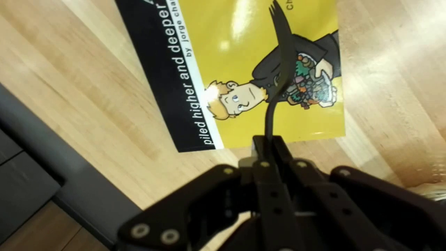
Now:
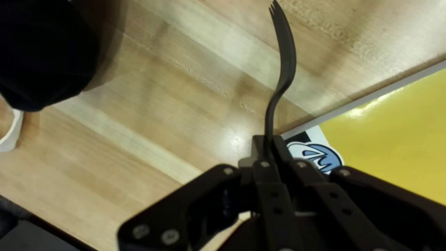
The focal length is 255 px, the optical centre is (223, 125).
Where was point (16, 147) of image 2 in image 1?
out of view
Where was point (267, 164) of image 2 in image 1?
on the gripper
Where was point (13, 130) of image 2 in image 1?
out of view
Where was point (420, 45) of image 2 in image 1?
out of view
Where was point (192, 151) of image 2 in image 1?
out of view
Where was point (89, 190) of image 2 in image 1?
out of view
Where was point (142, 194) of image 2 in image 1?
out of view
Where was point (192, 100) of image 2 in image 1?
out of view
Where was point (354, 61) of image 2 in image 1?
out of view
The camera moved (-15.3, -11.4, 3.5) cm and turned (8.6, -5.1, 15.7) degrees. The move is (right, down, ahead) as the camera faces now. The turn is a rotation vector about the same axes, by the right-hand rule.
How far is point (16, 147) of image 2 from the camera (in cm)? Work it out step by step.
Match in image 1: out of view, so can't triangulate
Depth by eye ~ 28.5 cm
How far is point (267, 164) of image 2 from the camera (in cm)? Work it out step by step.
Match in image 1: it moves with the camera, so can't triangulate
Depth by eye ~ 12.5 cm
